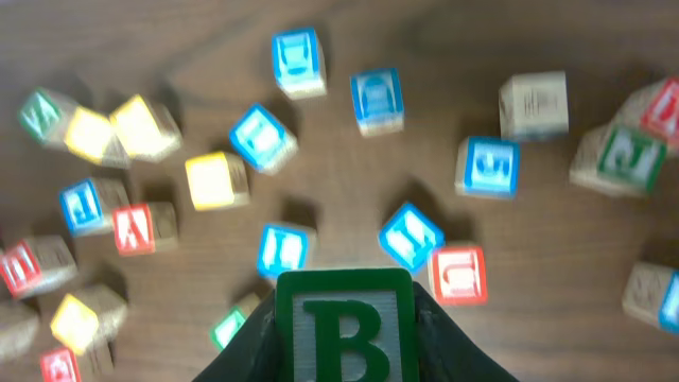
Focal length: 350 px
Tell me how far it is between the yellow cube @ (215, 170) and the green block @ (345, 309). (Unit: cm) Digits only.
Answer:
18.1
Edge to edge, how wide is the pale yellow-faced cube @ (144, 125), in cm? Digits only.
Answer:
4.1
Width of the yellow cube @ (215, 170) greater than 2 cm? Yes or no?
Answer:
yes
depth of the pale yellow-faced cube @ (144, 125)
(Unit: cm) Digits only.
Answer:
24.2
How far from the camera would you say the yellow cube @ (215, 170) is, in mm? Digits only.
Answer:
232
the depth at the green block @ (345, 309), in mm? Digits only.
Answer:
76
